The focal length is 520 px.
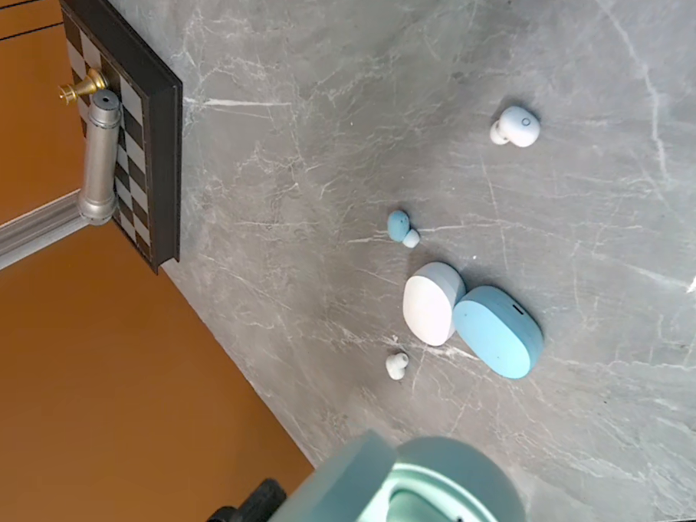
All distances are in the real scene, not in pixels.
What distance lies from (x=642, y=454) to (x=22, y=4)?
0.718m

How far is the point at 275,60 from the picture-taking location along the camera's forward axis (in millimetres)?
392

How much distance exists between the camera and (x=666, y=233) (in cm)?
25.1

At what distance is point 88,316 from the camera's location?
2.710ft

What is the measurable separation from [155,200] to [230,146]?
170mm

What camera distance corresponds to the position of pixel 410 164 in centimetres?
34.6

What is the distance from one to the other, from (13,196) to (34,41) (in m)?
0.264

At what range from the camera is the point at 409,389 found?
0.483 metres

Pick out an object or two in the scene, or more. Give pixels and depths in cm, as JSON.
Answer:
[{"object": "blue case", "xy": [497, 329], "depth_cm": 32.7}, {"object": "white case", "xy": [432, 312], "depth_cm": 36.2}, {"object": "mint green case", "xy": [492, 490], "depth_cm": 11.5}]

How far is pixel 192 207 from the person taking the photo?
63.5 cm

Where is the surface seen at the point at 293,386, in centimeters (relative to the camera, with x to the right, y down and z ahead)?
(-7.3, 15.5, 68.2)

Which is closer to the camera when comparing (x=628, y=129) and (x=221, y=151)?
(x=628, y=129)

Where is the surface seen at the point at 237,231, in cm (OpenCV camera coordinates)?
(-12.4, -3.1, 57.7)

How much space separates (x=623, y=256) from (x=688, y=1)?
116 mm

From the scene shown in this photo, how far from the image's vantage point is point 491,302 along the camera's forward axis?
13.02 inches

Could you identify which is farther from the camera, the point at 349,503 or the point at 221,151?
the point at 221,151

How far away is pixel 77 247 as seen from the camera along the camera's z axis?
873 mm

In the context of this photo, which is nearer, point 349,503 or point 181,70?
point 349,503
